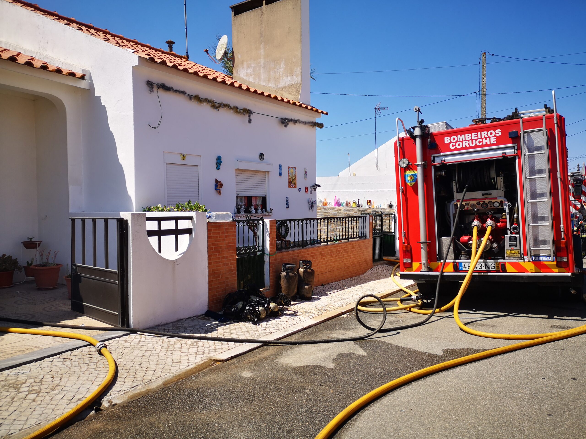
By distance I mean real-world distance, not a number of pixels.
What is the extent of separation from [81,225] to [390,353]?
5.07 meters

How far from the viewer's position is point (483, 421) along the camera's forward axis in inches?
132

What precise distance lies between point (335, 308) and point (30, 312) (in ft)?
16.5

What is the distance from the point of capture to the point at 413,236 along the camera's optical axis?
7465mm

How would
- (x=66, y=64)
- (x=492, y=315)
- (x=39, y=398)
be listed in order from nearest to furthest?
(x=39, y=398), (x=492, y=315), (x=66, y=64)

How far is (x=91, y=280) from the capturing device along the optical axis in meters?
6.38

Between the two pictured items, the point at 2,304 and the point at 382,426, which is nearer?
the point at 382,426

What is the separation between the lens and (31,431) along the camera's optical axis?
3258 millimetres

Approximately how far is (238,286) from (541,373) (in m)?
4.85

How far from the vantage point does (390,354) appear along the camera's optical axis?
199 inches

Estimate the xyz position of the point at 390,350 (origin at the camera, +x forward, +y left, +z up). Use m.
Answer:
(5.21, -1.22, -1.65)

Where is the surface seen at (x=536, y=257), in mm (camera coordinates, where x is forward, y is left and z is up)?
(6531, -3828, -603)

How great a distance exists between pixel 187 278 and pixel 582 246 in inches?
593

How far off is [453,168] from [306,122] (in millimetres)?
5580

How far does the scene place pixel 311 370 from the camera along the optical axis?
4.58m

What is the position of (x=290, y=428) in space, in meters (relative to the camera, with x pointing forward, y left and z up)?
(3.33, 0.02, -1.68)

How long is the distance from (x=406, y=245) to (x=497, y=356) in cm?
282

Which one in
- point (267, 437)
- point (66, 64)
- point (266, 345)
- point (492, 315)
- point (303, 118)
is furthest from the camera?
point (303, 118)

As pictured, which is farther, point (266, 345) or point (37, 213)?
point (37, 213)

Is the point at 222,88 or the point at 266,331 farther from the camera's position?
the point at 222,88

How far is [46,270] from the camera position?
823 centimetres

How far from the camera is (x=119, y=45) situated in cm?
896

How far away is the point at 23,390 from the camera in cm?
391
